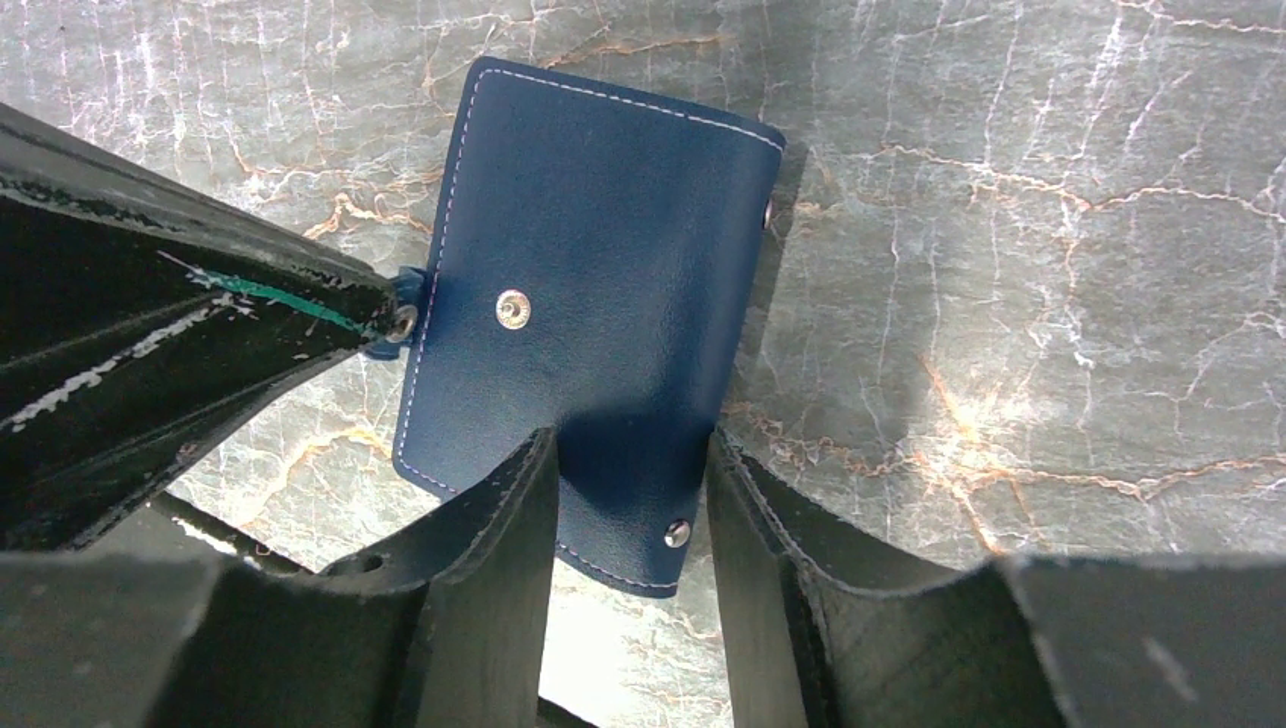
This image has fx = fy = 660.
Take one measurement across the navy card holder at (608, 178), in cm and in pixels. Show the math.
Real size ≈ 7.6 cm
Edge pixels: (422, 293), (732, 364)
Apparent size = √((732 − 422)² + (364 − 293)²) = 318 px
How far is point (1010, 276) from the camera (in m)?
0.133
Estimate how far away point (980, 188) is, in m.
0.133
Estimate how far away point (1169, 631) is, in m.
0.032
